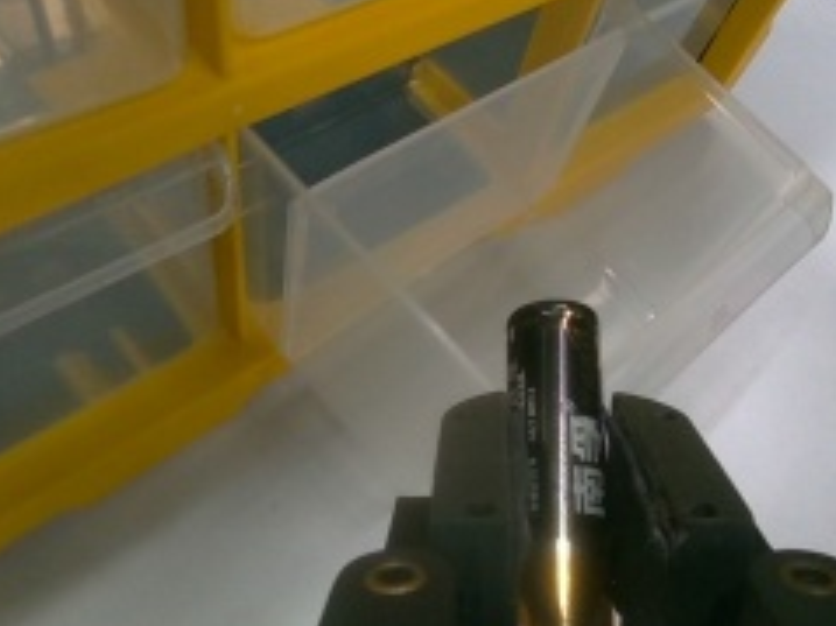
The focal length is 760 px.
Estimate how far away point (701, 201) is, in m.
0.23
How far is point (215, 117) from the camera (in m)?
0.14
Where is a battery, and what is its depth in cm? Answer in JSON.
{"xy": [554, 431], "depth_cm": 8.9}
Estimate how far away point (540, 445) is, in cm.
8.9
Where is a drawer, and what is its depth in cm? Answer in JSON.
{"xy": [550, 180], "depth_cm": 26.6}
